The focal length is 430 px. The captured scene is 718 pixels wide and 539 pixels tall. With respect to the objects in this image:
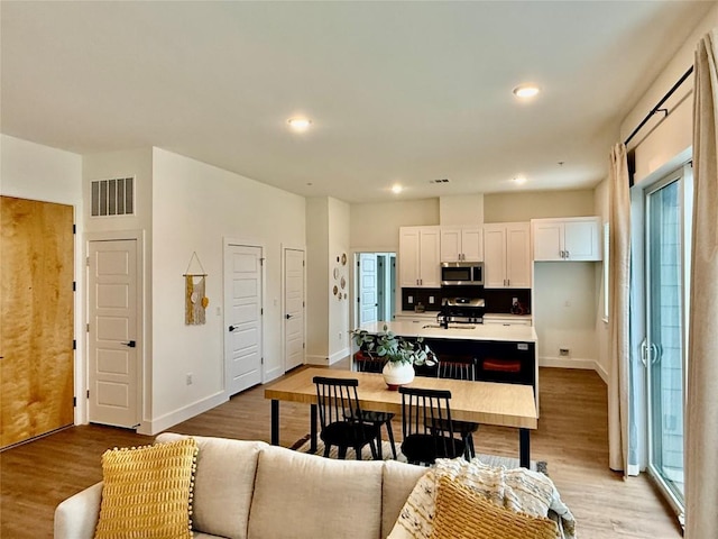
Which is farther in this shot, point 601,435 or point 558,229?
point 558,229

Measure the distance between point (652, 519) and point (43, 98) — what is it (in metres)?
5.19

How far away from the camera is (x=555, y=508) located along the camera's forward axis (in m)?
1.67

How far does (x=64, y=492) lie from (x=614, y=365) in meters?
4.39

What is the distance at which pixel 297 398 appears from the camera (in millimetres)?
3270

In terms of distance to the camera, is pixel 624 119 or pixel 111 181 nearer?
pixel 624 119

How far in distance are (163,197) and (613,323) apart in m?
4.45

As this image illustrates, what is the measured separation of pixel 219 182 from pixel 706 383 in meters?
5.11

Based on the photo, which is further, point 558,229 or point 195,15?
point 558,229

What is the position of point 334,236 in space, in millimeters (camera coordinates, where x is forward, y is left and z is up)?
(7738, 434, 595)

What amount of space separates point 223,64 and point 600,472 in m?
4.13

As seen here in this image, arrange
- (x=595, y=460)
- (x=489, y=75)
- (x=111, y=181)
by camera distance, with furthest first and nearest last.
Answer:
(x=111, y=181)
(x=595, y=460)
(x=489, y=75)

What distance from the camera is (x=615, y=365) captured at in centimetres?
342

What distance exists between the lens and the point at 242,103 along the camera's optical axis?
3318mm

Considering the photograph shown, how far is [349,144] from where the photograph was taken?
14.5 ft

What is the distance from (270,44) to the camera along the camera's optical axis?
2.46 m

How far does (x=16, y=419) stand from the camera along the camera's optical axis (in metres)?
4.14

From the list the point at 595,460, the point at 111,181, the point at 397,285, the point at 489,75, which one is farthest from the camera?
the point at 397,285

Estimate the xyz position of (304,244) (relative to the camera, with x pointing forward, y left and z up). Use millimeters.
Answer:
(7559, 955, 443)

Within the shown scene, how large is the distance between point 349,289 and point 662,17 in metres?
6.62

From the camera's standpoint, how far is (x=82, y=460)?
12.5 feet

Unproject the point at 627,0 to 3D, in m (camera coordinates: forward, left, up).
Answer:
(2.07, -1.29, 1.29)

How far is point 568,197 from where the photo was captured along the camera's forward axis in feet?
23.6
